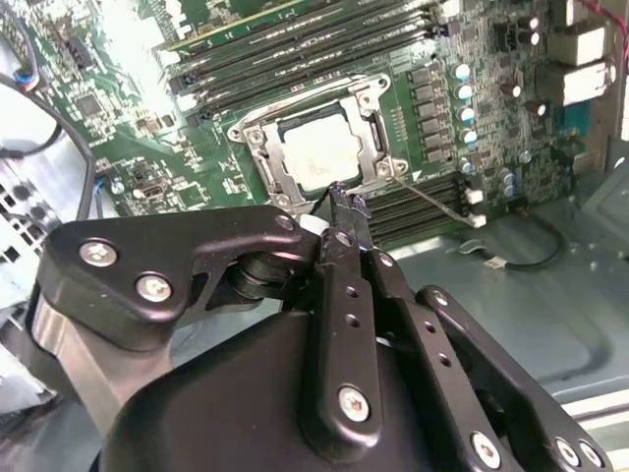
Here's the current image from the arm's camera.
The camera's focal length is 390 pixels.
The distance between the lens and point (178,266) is 7.7 centimetres.
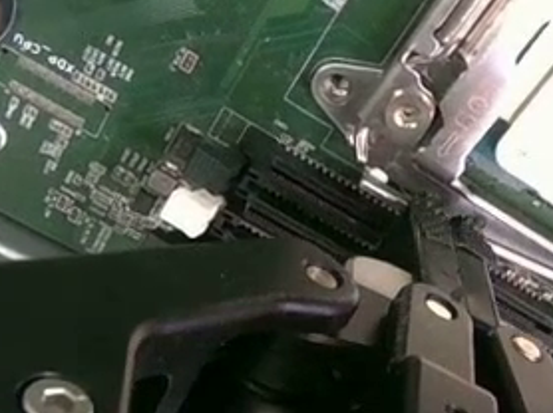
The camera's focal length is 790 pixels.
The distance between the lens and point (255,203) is 15.6 centimetres.
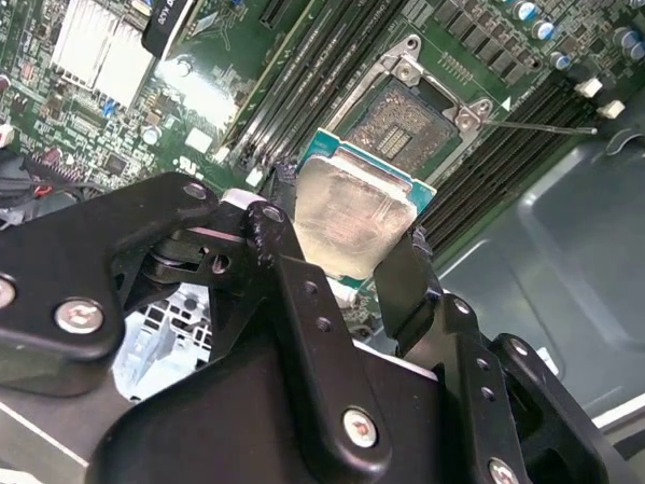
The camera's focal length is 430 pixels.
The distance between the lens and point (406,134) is 25.2 centimetres.
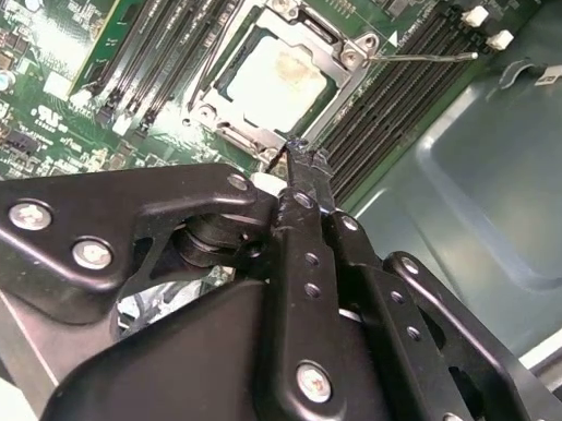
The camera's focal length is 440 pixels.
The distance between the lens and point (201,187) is 10.4 centimetres.
